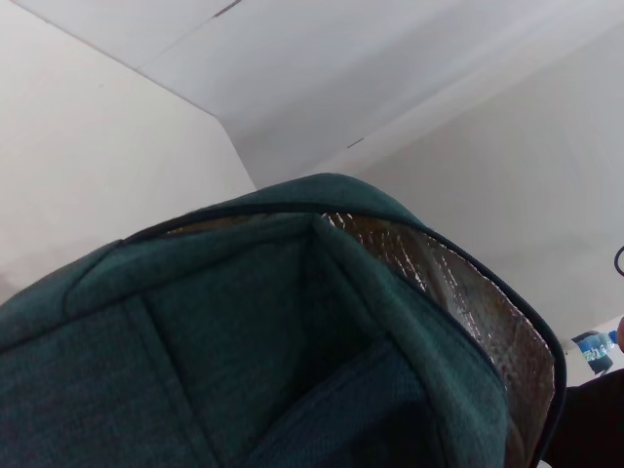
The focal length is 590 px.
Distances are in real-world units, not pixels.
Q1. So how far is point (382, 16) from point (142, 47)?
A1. 34.3 centimetres

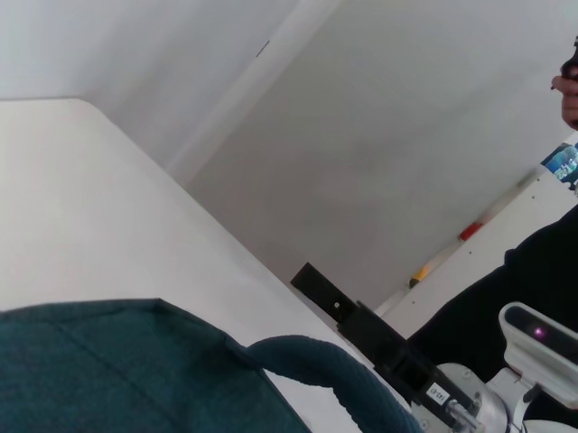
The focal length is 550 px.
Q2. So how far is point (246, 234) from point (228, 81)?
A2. 61.1 centimetres

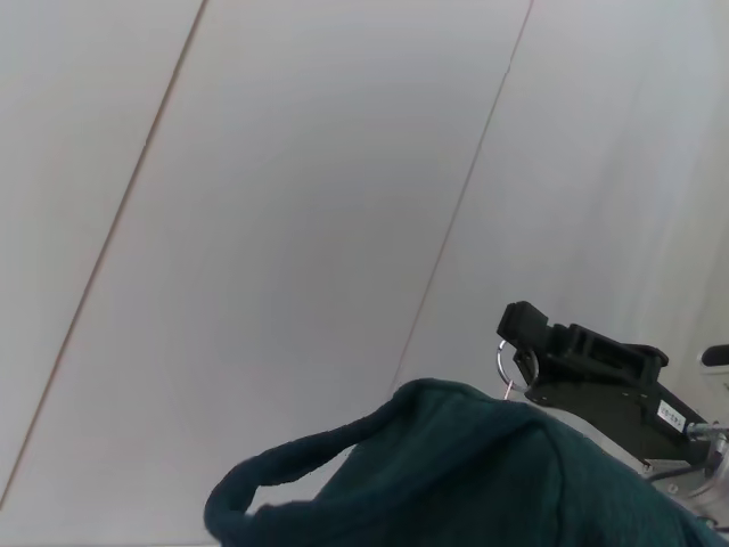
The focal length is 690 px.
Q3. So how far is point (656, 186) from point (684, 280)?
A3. 35.2 centimetres

